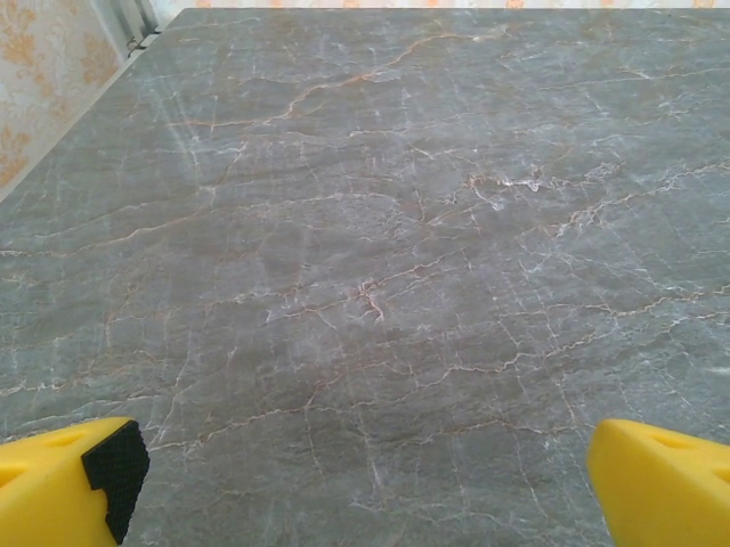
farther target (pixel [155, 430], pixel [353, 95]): pixel [353, 95]
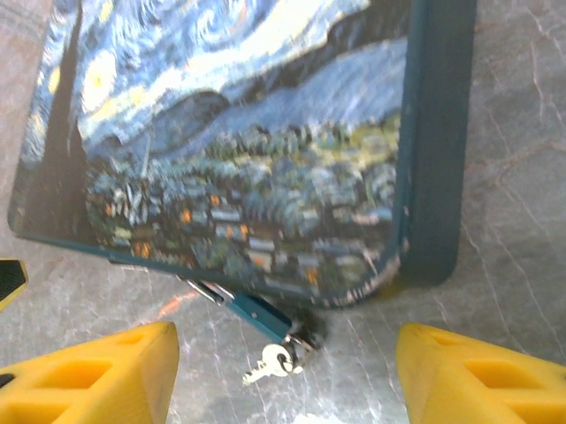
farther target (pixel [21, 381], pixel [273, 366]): pixel [273, 366]
